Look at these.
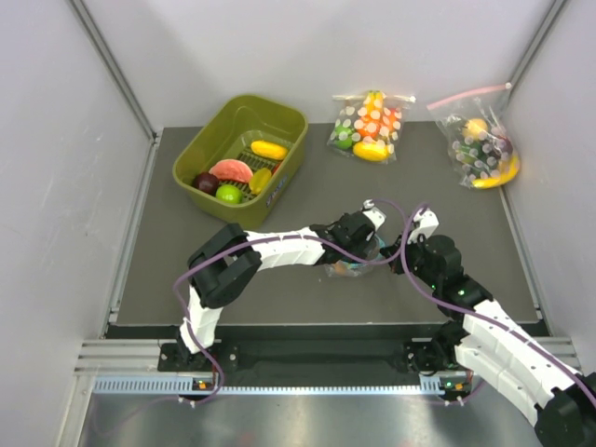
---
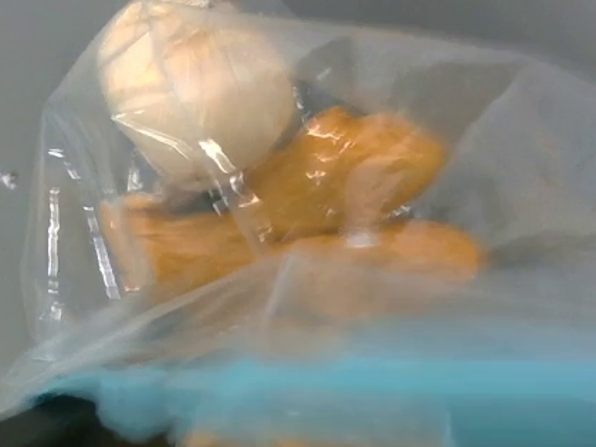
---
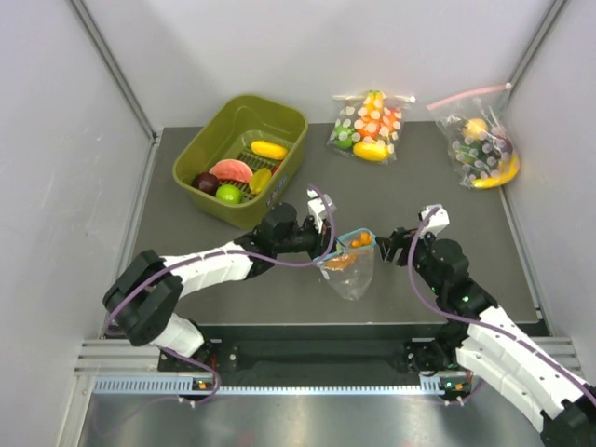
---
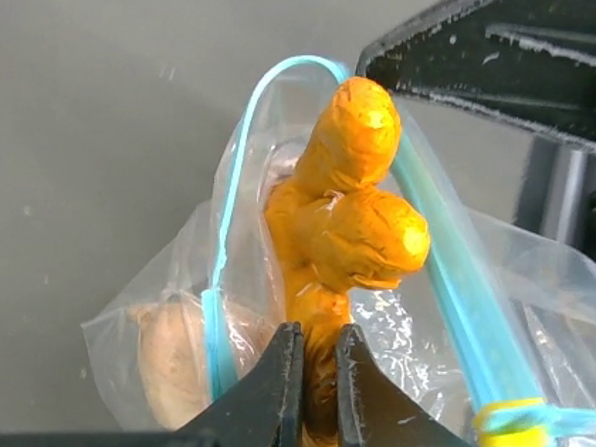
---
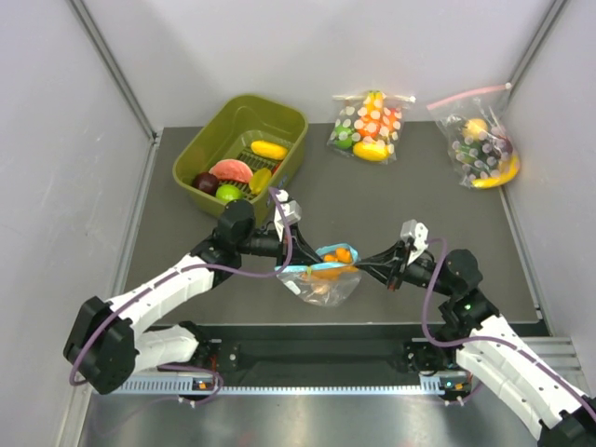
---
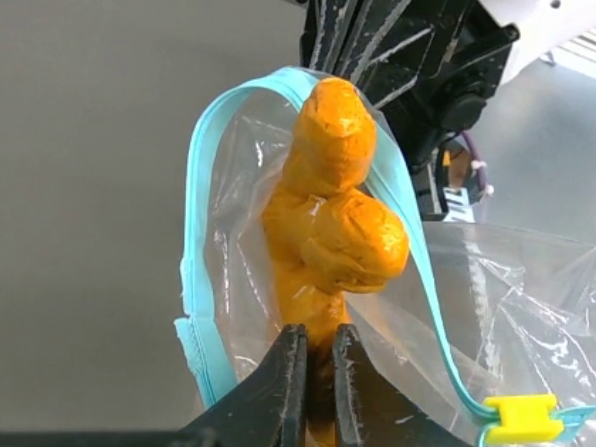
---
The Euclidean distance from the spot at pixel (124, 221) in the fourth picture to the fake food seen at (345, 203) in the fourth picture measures 17 centimeters.
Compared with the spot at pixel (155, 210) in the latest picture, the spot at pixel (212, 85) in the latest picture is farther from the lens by 9 centimeters.
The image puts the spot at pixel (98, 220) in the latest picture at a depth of 38 centimeters.
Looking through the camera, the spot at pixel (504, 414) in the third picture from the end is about 11 centimeters away.
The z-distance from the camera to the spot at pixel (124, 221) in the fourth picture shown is 28 centimeters.
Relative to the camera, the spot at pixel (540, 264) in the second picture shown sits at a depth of 15 centimeters.
